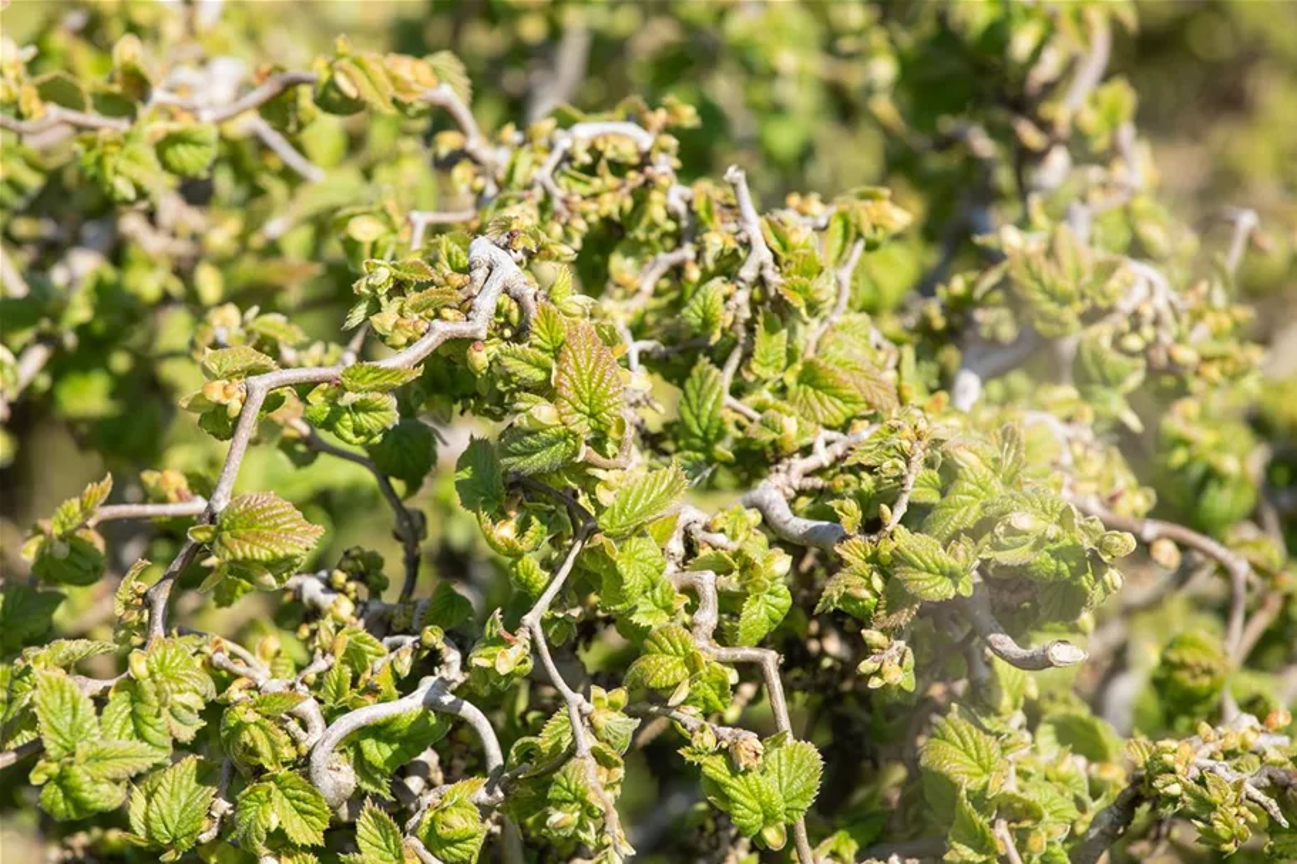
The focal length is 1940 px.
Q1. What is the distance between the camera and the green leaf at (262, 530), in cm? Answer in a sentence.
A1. The estimated depth of the green leaf at (262, 530) from the camera is 58.3 cm.

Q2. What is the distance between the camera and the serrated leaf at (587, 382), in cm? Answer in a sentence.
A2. The estimated depth of the serrated leaf at (587, 382) from the camera is 57.8 cm.

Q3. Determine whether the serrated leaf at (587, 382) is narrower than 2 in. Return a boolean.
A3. true

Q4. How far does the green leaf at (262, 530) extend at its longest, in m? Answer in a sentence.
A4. The actual length of the green leaf at (262, 530) is close to 0.032 m.

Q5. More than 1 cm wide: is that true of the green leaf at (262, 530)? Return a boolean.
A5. true

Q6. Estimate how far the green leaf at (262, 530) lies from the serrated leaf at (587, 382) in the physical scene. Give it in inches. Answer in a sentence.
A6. distance from the serrated leaf at (587, 382) to the green leaf at (262, 530) is roughly 4.2 in

